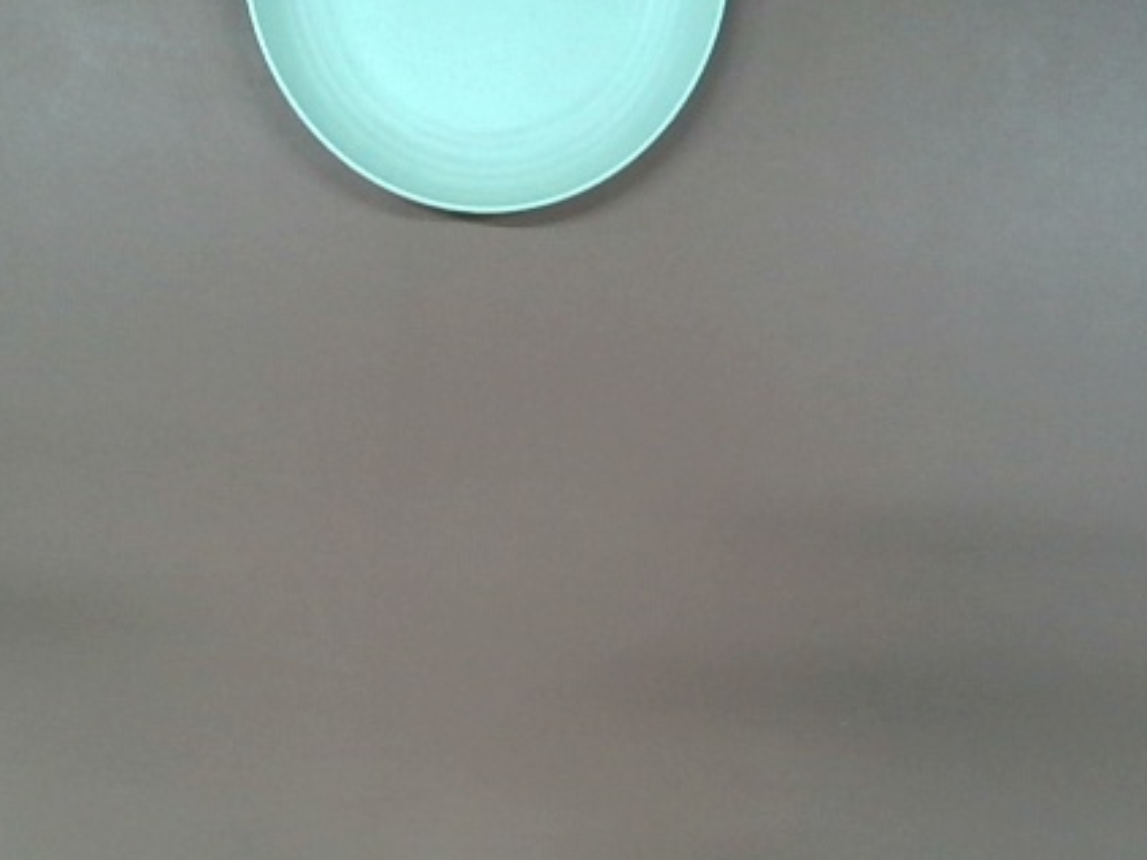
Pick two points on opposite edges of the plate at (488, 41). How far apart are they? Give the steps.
Actual size ≈ 21.5 cm
Edges: (263, 47), (712, 47)
Apparent size = 712 − 263 = 449 px
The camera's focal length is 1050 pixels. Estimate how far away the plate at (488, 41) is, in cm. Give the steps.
Depth = focal length × actual size / apparent size = 1050 × 21.5 / 449 = 50.3 cm
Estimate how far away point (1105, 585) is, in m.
0.581
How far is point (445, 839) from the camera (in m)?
0.632
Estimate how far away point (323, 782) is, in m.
0.623
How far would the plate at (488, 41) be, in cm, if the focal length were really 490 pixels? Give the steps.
Depth = focal length × actual size / apparent size = 490 × 21.5 / 449 = 23.5 cm
